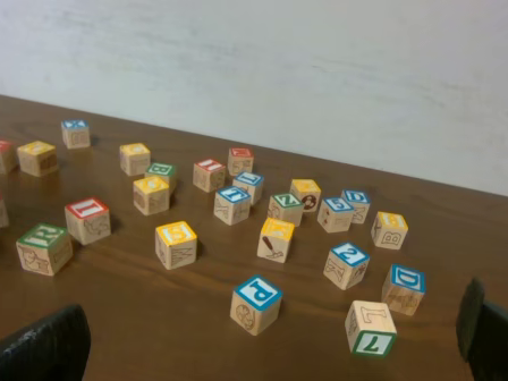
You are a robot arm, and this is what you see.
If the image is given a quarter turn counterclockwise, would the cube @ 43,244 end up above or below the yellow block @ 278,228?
Below

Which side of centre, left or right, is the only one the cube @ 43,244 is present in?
Left

